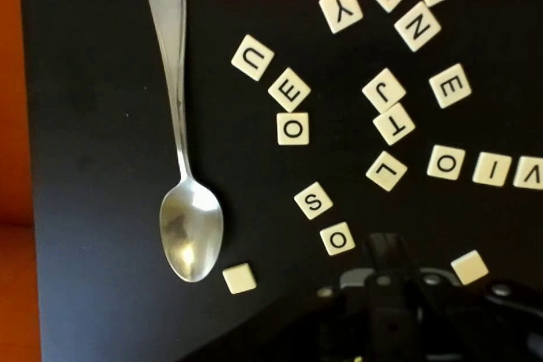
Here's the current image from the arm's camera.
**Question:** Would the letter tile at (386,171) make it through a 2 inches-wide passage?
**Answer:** yes

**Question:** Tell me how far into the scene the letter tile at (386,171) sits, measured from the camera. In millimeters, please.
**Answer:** Roughly 264 millimeters.

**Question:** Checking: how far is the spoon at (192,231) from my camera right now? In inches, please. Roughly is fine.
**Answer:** I'd say 11 inches.

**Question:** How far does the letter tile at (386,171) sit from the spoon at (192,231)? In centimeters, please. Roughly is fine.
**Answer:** Roughly 13 centimeters in a straight line.

